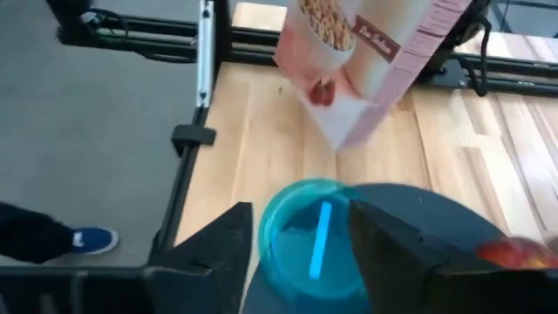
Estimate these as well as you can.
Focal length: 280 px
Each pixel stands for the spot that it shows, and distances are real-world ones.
The direct distance between the spot at pixel (256, 269) and the spot at pixel (172, 50) works out to 39 cm.
The camera sees the spot at pixel (172, 50) at a depth of 48 cm.
In camera coordinates, the spot at pixel (166, 301) has a depth of 4 cm.
Going straight from the spot at pixel (85, 246) to the spot at pixel (248, 136) covers 97 cm.
The picture puts the spot at pixel (256, 269) at a depth of 32 cm.
